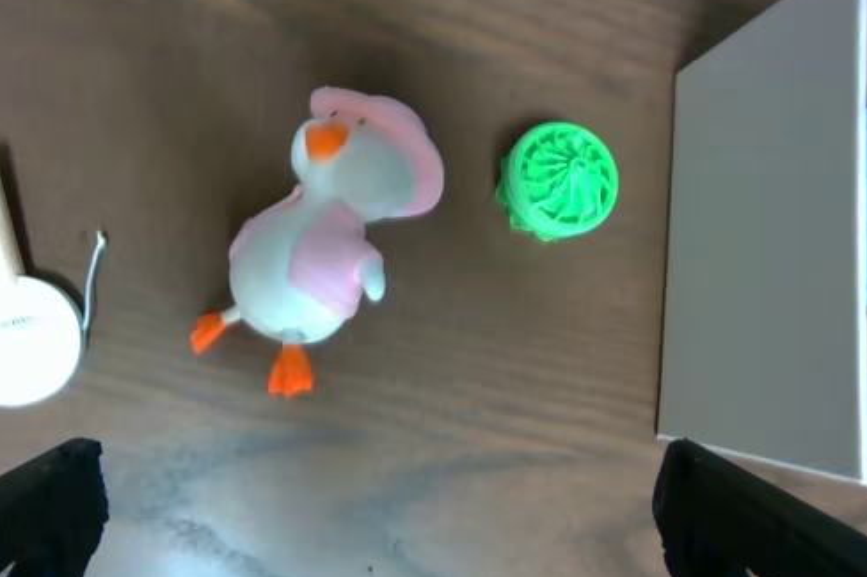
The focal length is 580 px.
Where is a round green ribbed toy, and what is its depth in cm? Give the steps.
Location: (558, 185)
Edges: (528, 131), (585, 232)
Size in the image = sqrt((585 - 528)**2 + (232 - 131)**2) = 116 px
Physical size ~ 5.2 cm
Depth = focal length * physical size / size in the image = 580 * 5.2 / 116 = 26.0 cm
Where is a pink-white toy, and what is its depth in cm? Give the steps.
Location: (306, 263)
Edges: (273, 338), (399, 103)
Size in the image = sqrt((399 - 273)**2 + (338 - 103)**2) = 267 px
Physical size ~ 10.5 cm
Depth = focal length * physical size / size in the image = 580 * 10.5 / 267 = 22.8 cm
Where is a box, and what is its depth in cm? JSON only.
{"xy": [800, 389], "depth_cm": 19.7}
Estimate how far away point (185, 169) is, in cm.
25.6
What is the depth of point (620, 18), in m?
0.302
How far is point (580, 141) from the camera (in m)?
0.260
